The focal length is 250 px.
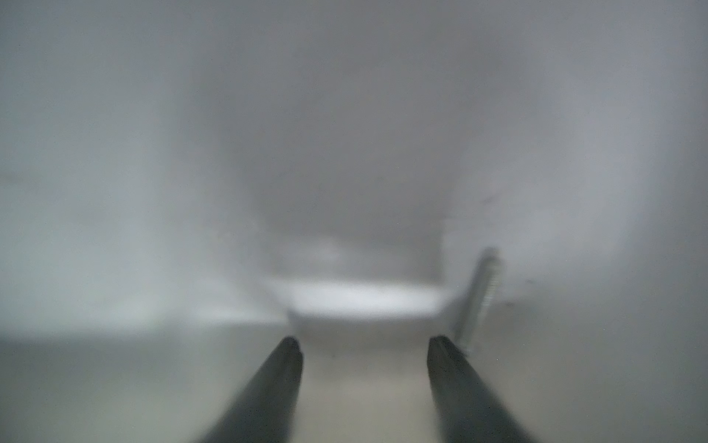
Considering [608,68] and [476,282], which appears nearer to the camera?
[608,68]

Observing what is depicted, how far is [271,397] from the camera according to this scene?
7.2cm

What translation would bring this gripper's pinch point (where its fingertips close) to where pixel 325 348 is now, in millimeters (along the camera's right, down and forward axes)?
(-13, -1, 4)

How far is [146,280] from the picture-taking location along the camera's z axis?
0.080 metres

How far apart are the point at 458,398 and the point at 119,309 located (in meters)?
0.114

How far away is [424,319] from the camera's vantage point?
0.091 meters

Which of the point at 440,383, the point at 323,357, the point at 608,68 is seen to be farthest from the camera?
the point at 323,357

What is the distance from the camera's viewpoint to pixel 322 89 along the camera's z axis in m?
0.051

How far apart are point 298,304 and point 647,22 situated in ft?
0.348

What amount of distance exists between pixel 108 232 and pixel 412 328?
10.1 centimetres

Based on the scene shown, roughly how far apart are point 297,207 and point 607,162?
7.8cm

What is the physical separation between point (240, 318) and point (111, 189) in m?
0.054

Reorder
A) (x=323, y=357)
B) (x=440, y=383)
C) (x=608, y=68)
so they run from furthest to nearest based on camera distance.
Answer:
1. (x=323, y=357)
2. (x=440, y=383)
3. (x=608, y=68)

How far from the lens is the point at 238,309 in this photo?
8.8cm

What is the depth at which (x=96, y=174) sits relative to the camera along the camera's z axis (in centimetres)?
6.1

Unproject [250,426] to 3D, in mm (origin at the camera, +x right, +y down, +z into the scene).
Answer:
(-26, 48, 60)

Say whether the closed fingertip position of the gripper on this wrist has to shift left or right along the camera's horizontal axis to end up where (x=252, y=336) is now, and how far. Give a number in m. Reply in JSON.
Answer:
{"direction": "left", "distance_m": 0.041}

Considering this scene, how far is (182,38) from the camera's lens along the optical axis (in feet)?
0.154

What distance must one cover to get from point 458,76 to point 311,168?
3.7cm

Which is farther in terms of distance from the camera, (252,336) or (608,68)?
(252,336)

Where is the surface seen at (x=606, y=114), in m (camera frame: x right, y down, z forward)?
(0.056, -0.021, 0.055)

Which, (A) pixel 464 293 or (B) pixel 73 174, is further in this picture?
(A) pixel 464 293

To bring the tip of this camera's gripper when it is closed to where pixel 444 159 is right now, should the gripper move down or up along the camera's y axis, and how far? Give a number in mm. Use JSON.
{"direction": "up", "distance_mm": 63}

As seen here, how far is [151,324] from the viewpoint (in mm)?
91

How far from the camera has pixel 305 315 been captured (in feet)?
0.293

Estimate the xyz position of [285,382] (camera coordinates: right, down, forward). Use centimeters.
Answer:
(-2.4, 5.1, 8.1)

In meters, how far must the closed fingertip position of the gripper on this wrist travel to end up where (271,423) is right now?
0.034
